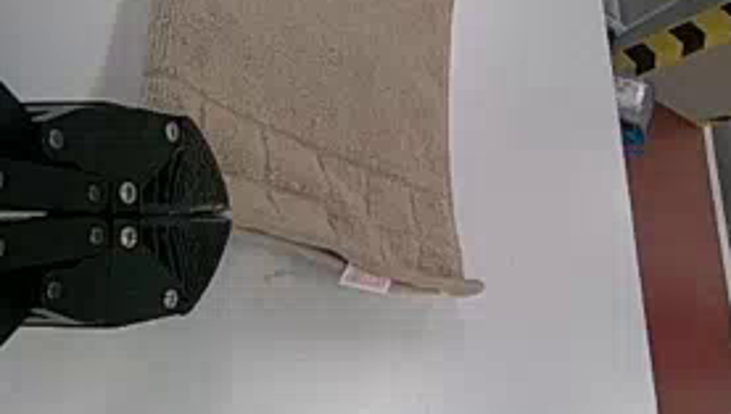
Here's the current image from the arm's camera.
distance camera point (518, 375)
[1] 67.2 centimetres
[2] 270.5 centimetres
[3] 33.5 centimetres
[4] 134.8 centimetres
3
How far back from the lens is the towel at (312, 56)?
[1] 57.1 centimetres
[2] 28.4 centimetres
2
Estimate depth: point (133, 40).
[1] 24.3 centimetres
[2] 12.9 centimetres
1
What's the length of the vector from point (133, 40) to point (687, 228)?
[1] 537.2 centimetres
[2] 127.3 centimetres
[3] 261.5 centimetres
3
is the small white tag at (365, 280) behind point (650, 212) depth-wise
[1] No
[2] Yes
1
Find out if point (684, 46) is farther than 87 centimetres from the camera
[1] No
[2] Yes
2
